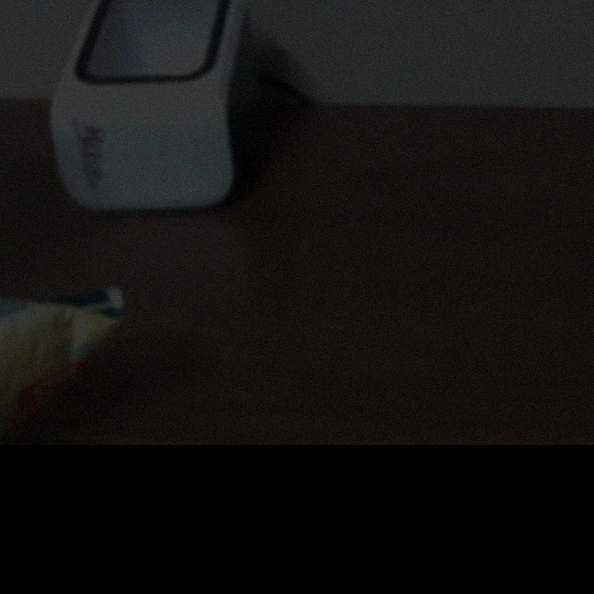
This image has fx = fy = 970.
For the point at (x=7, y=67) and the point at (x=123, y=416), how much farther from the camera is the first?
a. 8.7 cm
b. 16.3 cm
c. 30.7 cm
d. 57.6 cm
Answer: c. 30.7 cm
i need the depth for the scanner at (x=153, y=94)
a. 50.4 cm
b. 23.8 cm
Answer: a. 50.4 cm
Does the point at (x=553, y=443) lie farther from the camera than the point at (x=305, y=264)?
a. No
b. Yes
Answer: a. No
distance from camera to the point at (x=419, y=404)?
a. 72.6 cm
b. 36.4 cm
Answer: b. 36.4 cm
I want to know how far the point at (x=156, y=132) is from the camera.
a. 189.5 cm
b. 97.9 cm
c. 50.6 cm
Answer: c. 50.6 cm
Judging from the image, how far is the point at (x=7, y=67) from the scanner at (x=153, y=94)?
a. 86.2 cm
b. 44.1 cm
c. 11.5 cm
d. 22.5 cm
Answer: d. 22.5 cm
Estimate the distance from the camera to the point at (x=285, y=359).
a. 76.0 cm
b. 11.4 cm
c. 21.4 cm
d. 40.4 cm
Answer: d. 40.4 cm
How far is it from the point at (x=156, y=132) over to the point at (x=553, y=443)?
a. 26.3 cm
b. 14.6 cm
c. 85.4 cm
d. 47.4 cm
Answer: a. 26.3 cm
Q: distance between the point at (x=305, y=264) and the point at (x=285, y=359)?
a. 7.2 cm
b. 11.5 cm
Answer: a. 7.2 cm
